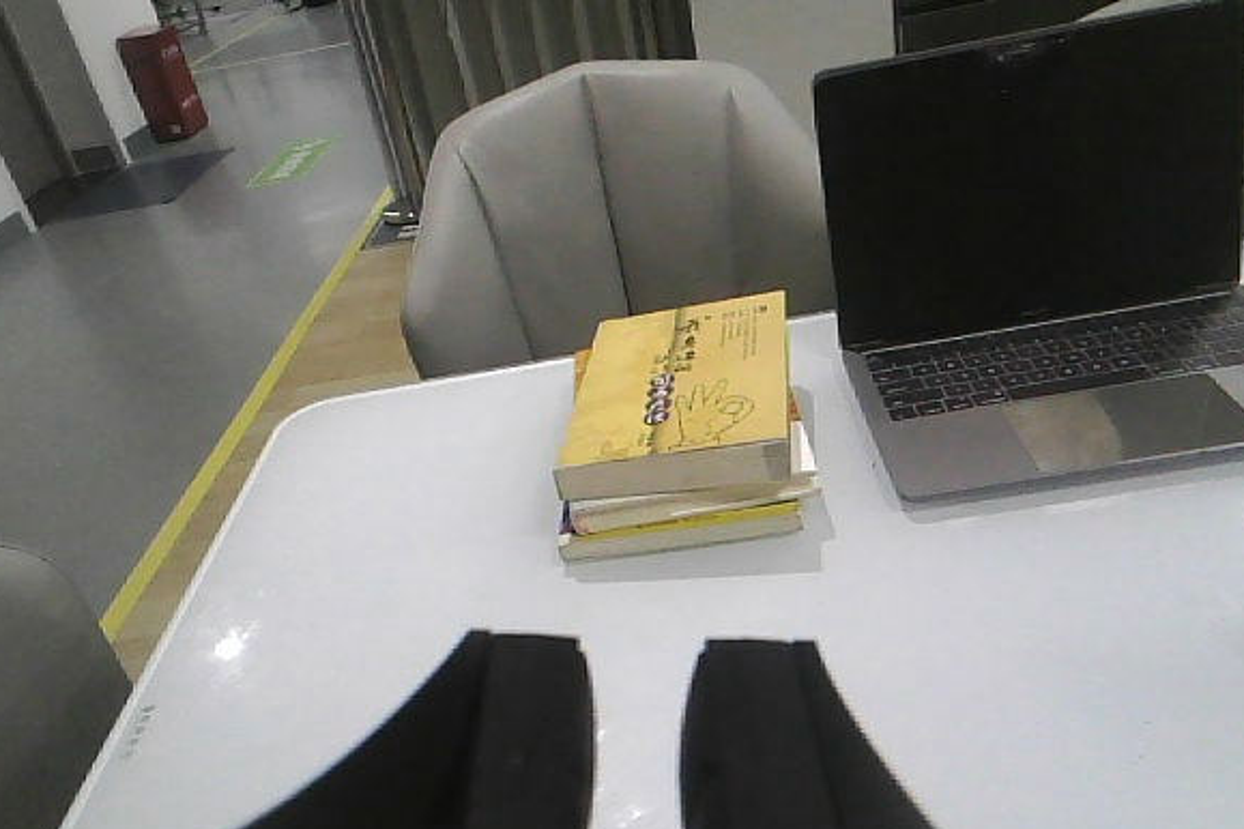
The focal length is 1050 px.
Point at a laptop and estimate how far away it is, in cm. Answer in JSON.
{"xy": [1049, 321], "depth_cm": 80.0}
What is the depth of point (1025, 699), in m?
0.509
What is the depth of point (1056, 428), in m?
0.681
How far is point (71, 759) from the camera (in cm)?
74.4
